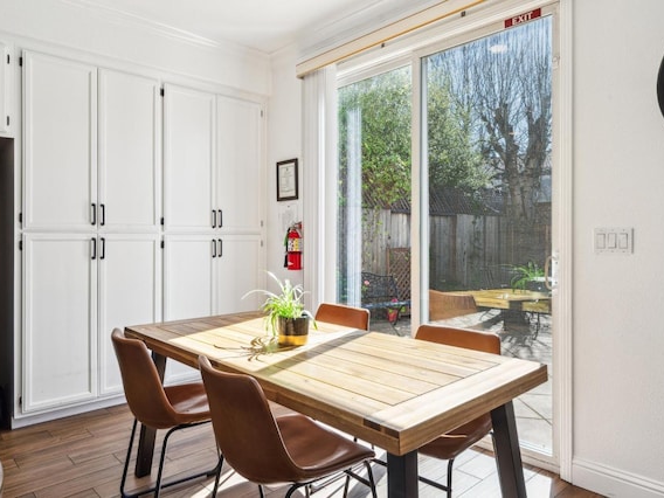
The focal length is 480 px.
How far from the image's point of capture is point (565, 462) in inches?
91.9

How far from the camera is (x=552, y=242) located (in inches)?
95.9

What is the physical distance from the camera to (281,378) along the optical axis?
4.90 ft

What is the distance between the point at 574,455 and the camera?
2315 mm

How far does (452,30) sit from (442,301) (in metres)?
1.62

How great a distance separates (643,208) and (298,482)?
1835 mm

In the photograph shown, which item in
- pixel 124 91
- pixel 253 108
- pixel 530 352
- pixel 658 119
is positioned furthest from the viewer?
pixel 253 108

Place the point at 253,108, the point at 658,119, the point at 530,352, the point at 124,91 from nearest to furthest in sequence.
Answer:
1. the point at 658,119
2. the point at 530,352
3. the point at 124,91
4. the point at 253,108

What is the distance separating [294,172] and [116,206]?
138 cm

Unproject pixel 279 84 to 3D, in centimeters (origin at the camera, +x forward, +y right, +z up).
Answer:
(413, -45, 142)

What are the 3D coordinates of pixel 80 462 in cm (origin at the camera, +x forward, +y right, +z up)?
(256, -135, -115)

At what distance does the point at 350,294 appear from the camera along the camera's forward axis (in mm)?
3672

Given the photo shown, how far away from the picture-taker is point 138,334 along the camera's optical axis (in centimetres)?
227

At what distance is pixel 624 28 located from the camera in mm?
2128

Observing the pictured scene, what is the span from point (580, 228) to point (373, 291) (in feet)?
5.12

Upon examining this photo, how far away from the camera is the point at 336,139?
3.69 m

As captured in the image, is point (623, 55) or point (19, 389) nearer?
point (623, 55)

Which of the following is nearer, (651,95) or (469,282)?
(651,95)

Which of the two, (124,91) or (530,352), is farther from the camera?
(124,91)

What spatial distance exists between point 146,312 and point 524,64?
118 inches

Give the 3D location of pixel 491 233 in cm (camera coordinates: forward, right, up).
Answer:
(272, 91, 9)

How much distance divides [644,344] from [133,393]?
2.20 metres

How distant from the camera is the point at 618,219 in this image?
2163 millimetres
